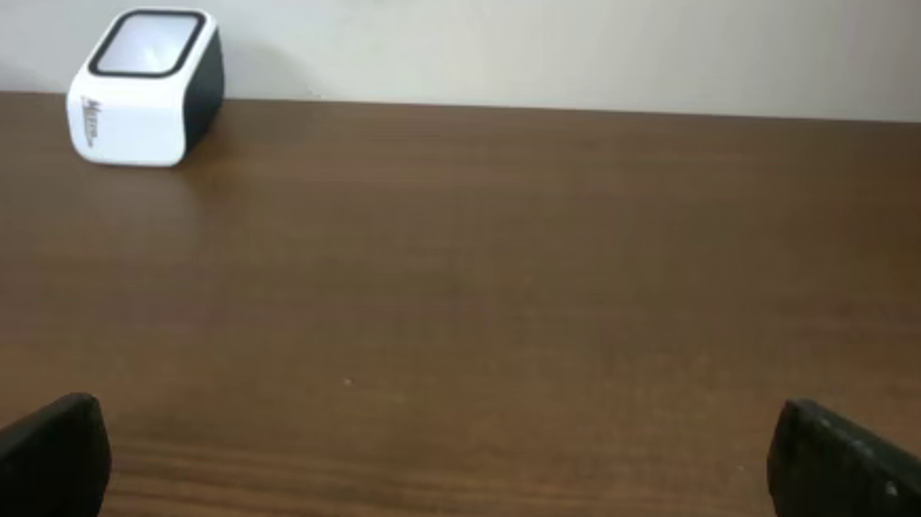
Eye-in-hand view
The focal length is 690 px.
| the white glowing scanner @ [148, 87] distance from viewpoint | 50 cm |
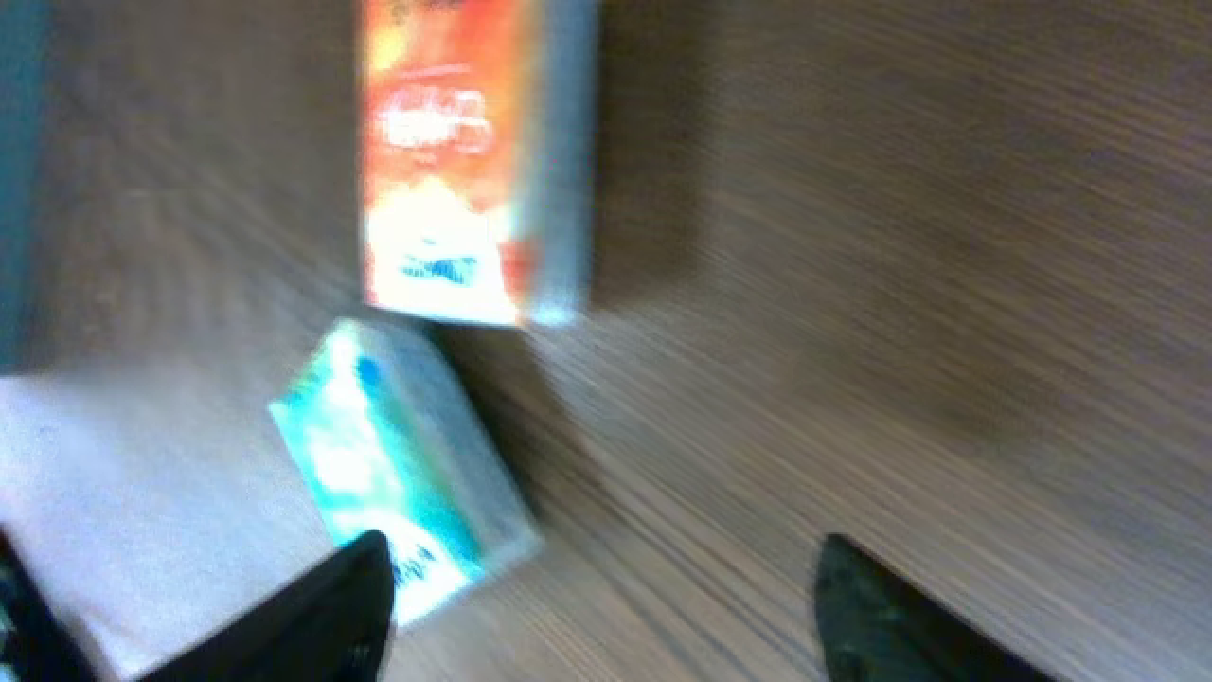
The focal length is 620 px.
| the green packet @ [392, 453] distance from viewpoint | 15 cm |
